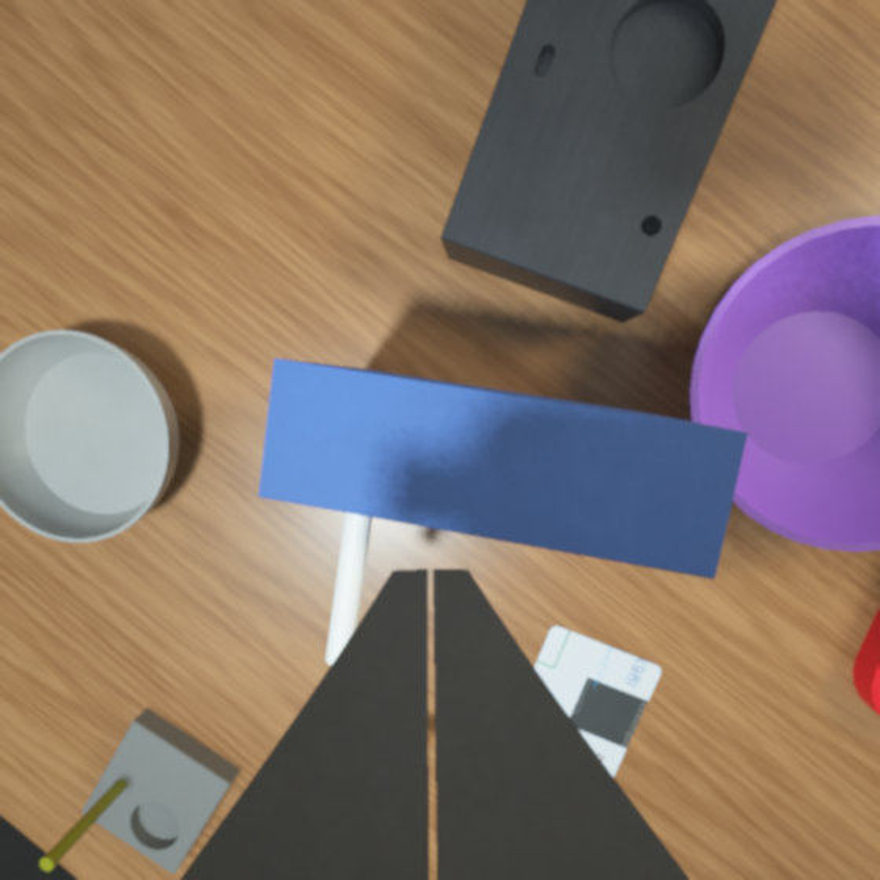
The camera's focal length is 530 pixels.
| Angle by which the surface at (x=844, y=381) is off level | 0° |
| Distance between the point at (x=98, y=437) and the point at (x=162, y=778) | 6.9 inches |
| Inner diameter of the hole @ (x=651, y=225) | 0.3 inches |
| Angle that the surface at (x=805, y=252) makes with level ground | 64° |
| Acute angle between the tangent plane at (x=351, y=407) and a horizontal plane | 0° |
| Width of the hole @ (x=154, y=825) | 1.1 inches |
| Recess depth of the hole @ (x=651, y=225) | 0.5 inches |
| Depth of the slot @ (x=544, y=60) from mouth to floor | 0.2 inches |
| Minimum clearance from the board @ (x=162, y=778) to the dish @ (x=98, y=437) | 3.8 inches |
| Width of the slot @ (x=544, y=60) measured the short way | 0.2 inches |
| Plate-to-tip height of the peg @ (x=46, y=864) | 1.8 inches |
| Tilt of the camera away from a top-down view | 9° |
